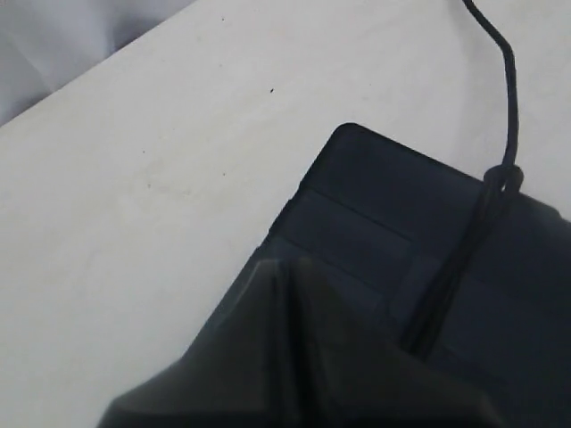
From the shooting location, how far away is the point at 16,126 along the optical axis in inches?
16.41

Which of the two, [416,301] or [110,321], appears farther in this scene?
[110,321]

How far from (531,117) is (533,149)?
3.2 centimetres

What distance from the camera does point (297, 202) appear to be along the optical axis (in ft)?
0.919

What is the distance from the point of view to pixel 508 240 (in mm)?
264

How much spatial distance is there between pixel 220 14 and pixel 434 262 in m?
0.337

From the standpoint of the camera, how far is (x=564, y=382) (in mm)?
230

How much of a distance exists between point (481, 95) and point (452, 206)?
153mm

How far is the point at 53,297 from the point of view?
0.338m

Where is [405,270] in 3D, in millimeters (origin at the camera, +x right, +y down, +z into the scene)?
(72, 45, 261)

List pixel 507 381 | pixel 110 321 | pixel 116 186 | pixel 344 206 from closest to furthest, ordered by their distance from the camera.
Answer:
1. pixel 507 381
2. pixel 344 206
3. pixel 110 321
4. pixel 116 186

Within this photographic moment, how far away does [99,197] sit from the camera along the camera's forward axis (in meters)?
0.373

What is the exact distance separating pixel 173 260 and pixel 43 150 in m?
0.172

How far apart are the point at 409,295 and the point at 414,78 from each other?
22.0 cm

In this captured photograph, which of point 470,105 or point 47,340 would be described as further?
point 470,105

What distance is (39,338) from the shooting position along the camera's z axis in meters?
0.325

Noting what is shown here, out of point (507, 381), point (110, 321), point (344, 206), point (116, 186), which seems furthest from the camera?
point (116, 186)

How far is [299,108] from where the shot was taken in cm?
39.4

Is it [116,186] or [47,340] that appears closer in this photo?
[47,340]

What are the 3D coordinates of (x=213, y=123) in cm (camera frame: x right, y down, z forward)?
(-6.3, -6.4, 39.6)

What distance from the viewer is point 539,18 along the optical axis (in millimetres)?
414

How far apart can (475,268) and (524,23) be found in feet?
0.908

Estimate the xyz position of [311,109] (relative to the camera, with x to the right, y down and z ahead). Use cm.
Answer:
(2.5, -7.6, 39.2)
